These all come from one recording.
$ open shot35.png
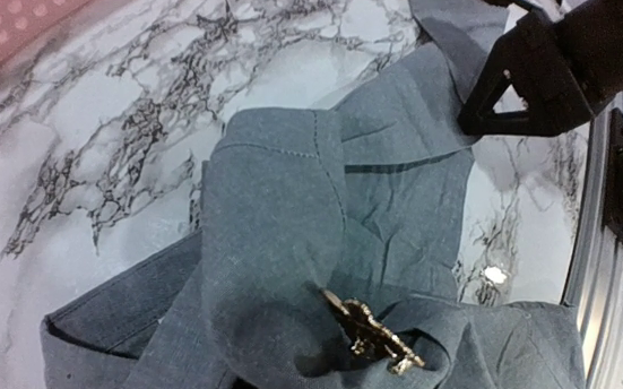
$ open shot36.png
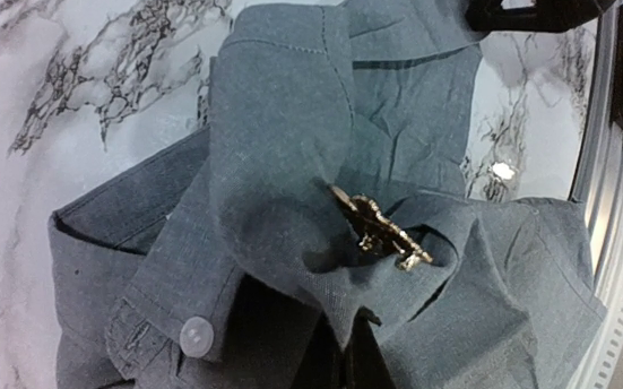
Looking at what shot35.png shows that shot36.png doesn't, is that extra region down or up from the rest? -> up
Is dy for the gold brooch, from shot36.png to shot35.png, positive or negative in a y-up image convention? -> negative
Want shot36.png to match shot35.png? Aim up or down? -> up
